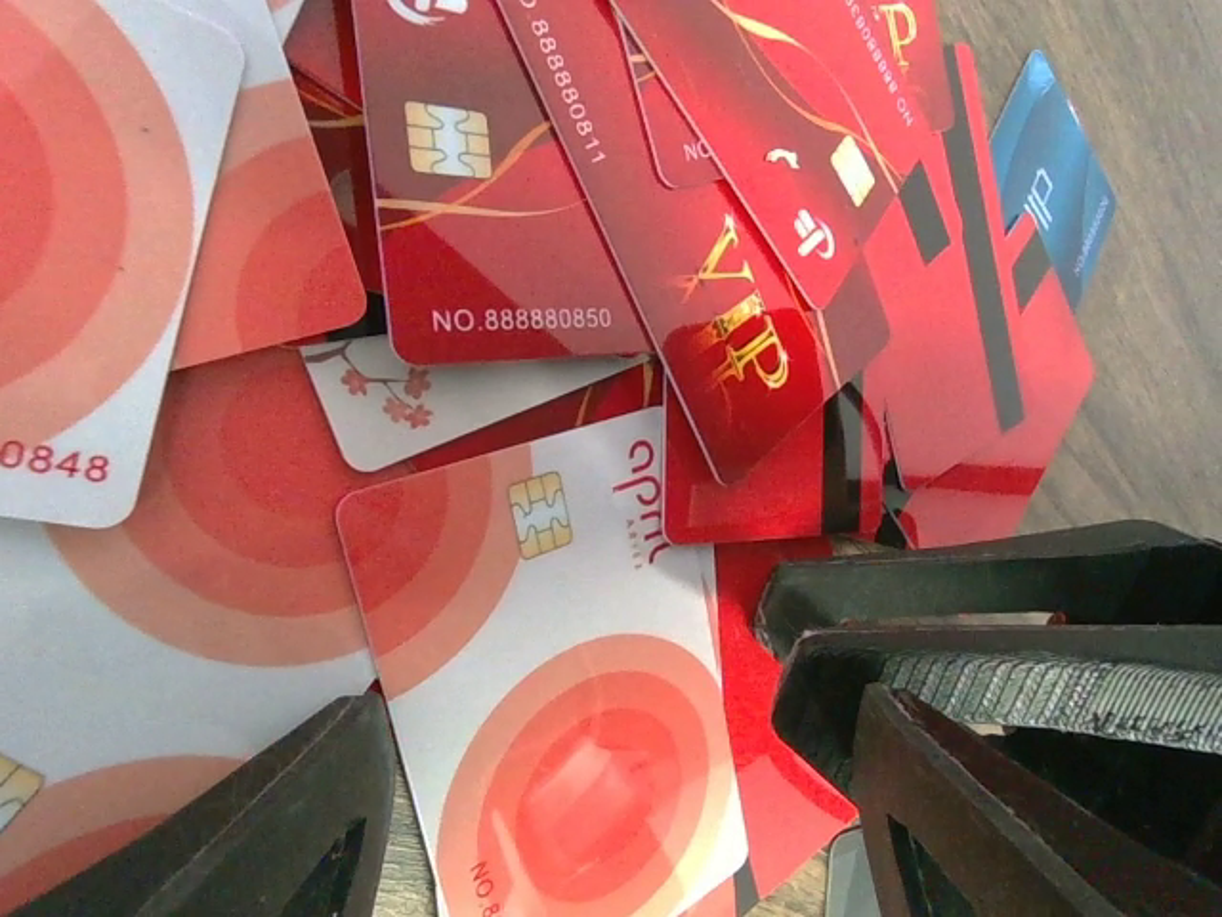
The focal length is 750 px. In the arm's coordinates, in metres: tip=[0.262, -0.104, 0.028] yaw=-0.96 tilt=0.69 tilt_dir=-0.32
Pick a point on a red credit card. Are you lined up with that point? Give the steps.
Red credit card: pixel (499, 272)
Spot straight below the gripper: (553, 695)
Error right in the picture ≈ -0.010 m
Error up in the picture ≈ 0.059 m
Picture right, in the arm's axes = (cos(yaw), sin(yaw)) = (cos(-0.96), sin(-0.96)) = (0.574, -0.819)
Picture up, in the arm's axes = (-sin(yaw), cos(yaw)) = (0.819, 0.574)
Move = error right * picture right + error up * picture up = -0.010 * (0.574, -0.819) + 0.059 * (0.819, 0.574) = (0.043, 0.042) m
New position = tip + move = (0.262, -0.104) + (0.043, 0.042) = (0.305, -0.062) m
Distance to move = sqrt(0.043^2 + 0.042^2) = 0.060 m
Lined up (within 0.02 m)? 0.060 >= 0.02, so no
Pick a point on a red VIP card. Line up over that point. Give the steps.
Red VIP card: pixel (808, 115)
Spot straight below the gripper: (553, 695)
Error right in the picture ≈ 0.049 m
Error up in the picture ≈ 0.093 m
Picture right, in the arm's axes = (cos(yaw), sin(yaw)) = (cos(-0.96), sin(-0.96)) = (0.574, -0.819)
Picture up, in the arm's axes = (-sin(yaw), cos(yaw)) = (0.819, 0.574)
Move = error right * picture right + error up * picture up = 0.049 * (0.574, -0.819) + 0.093 * (0.819, 0.574) = (0.104, 0.013) m
New position = tip + move = (0.262, -0.104) + (0.104, 0.013) = (0.366, -0.091) m
Distance to move = sqrt(0.104^2 + 0.013^2) = 0.105 m
Lined up already (within 0.02 m)? 0.105 >= 0.02, so no
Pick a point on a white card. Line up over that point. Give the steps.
White card: pixel (121, 85)
Spot straight below the gripper: (553, 695)
Error right in the picture ≈ -0.051 m
Error up in the picture ≈ 0.074 m
Picture right, in the arm's axes = (cos(yaw), sin(yaw)) = (cos(-0.96), sin(-0.96)) = (0.574, -0.819)
Picture up, in the arm's axes = (-sin(yaw), cos(yaw)) = (0.819, 0.574)
Move = error right * picture right + error up * picture up = -0.051 * (0.574, -0.819) + 0.074 * (0.819, 0.574) = (0.031, 0.084) m
New position = tip + move = (0.262, -0.104) + (0.031, 0.084) = (0.293, -0.020) m
Distance to move = sqrt(0.031^2 + 0.084^2) = 0.090 m
Lined up already (within 0.02 m)? 0.090 >= 0.02, so no
